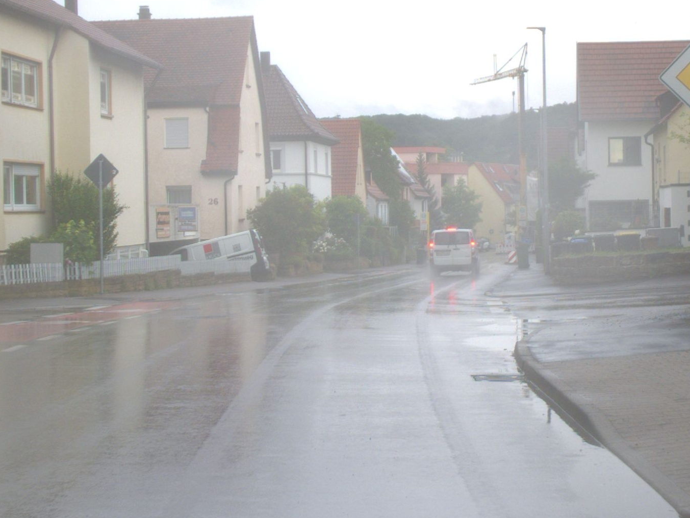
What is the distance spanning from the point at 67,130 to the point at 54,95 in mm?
1127

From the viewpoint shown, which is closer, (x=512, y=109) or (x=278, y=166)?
(x=512, y=109)

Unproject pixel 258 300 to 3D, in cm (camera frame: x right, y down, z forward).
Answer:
(-311, 150, 6281)

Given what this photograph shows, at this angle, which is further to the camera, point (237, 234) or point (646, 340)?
point (237, 234)

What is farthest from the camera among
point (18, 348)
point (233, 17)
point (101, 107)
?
point (233, 17)

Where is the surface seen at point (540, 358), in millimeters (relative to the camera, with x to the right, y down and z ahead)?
(1961, 987, 17523)

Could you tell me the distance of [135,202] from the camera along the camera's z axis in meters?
48.6

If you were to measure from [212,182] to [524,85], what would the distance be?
173 feet

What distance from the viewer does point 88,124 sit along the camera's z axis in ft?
165

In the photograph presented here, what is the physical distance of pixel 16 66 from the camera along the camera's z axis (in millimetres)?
44847

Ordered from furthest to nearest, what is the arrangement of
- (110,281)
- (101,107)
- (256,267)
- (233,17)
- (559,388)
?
(233,17), (256,267), (101,107), (110,281), (559,388)

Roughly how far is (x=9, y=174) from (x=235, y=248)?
19231mm

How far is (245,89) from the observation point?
7123 centimetres

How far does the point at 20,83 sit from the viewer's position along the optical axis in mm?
45265

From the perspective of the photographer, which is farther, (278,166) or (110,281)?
(278,166)

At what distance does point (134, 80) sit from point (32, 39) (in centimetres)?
744

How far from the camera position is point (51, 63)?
160 feet

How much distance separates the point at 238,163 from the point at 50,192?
2183 cm

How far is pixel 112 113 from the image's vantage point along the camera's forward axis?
167ft

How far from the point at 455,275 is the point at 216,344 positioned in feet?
33.8

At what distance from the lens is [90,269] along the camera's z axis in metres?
38.1

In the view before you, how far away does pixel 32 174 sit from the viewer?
153ft

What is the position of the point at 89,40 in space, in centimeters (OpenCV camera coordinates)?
(-735, -623, 5013)
